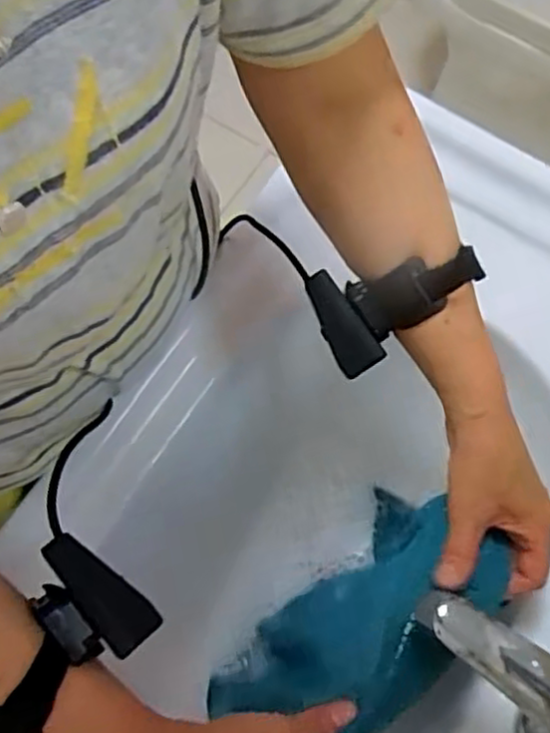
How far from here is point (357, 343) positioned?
0.448 meters

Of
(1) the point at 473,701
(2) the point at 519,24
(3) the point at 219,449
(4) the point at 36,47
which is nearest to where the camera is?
(4) the point at 36,47

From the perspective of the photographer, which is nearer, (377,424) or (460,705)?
(460,705)

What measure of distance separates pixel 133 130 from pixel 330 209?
19.2cm

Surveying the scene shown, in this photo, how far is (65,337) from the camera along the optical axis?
300mm

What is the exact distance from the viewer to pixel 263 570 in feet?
2.050

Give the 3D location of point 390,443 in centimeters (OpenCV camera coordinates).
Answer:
(11.0, 7.3, 66.1)

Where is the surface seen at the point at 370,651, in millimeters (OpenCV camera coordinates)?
(63, 188, 457)

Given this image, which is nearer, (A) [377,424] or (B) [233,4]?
(B) [233,4]

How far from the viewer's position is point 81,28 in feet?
0.734

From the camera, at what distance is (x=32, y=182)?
241mm

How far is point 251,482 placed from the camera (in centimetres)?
62.2

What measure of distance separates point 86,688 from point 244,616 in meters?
0.272

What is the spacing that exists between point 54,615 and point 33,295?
175mm

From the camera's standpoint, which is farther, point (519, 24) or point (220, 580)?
point (519, 24)

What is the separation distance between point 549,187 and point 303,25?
0.392m

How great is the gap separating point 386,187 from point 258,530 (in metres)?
0.345

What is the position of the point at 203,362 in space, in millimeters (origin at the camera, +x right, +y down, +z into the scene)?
(-57, -3, 564)

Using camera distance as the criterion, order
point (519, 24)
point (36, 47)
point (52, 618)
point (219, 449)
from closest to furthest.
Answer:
point (36, 47), point (52, 618), point (219, 449), point (519, 24)

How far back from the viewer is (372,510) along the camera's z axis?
26.02 inches

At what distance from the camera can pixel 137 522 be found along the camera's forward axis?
55.3 centimetres

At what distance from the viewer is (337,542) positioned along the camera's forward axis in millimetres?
651

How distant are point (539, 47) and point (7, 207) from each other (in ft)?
4.261
